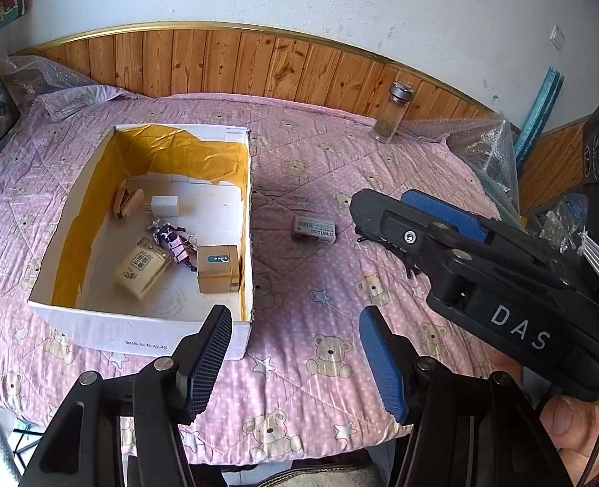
Camera-to-point at 156,34 range?
(A) 39in
(B) 80in
(C) 19in
(D) 163in
C
Tell me the distance from the viewpoint to the point at 350,103.
(A) 29in
(B) 56in
(C) 16in
A
What's the z-distance of the point at 90,196 from the camera?
(A) 25in
(B) 53in
(C) 11in
(D) 5in
C
Check which of the point at 71,324 and the point at 264,248 is farther from the camera.
(A) the point at 264,248
(B) the point at 71,324
A
From the viewpoint of this shot, is the point at 328,348 under 23in away?
(A) No
(B) Yes
B
Estimate the camera's range to the point at 408,383. Round it.
3in.
Report the point-to-point distance between the point at 328,348 and the point at 408,383.
(A) 5in
(B) 4in
(C) 8in
(D) 11in
D
